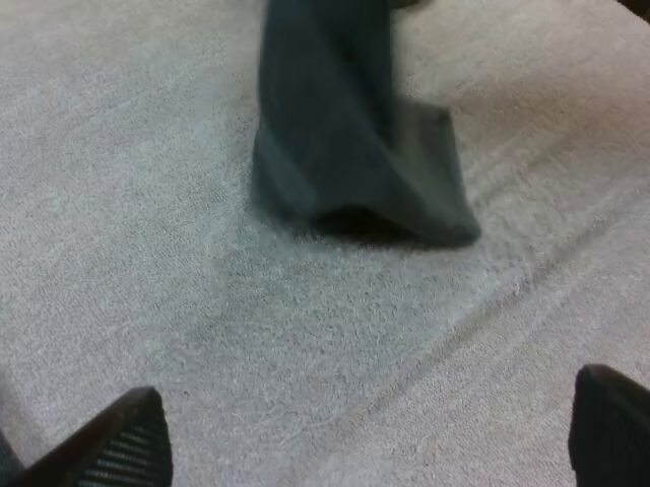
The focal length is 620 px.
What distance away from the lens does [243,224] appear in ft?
1.40

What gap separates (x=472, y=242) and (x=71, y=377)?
0.27m

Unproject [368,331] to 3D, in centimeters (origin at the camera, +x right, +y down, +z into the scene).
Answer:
(1.9, 5.0, 39.8)

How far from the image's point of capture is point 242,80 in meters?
0.49

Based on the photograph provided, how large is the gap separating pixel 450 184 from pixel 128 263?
0.770 ft

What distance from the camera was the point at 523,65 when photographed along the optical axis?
53.7cm

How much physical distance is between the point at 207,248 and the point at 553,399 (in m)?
0.24

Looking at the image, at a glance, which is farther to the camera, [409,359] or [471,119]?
[471,119]

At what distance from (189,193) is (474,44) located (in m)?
0.29

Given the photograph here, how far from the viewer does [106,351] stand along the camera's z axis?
373 millimetres

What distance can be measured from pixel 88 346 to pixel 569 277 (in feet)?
1.04

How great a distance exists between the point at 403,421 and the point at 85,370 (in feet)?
0.62

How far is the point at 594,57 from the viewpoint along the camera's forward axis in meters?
0.55

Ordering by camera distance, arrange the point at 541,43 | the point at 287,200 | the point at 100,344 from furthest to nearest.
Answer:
the point at 541,43
the point at 287,200
the point at 100,344

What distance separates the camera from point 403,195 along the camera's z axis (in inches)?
16.67

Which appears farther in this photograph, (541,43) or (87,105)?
(541,43)

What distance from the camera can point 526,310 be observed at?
418 mm

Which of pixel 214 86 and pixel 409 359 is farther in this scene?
pixel 214 86

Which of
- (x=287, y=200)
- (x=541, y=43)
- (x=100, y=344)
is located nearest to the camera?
(x=100, y=344)

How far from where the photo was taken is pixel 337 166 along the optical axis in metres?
0.42

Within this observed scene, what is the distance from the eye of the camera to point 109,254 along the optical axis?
40.5 cm

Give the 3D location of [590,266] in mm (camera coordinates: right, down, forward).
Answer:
(178, 9, 440)

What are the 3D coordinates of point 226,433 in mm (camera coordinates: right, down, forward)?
(-64, 103, 357)
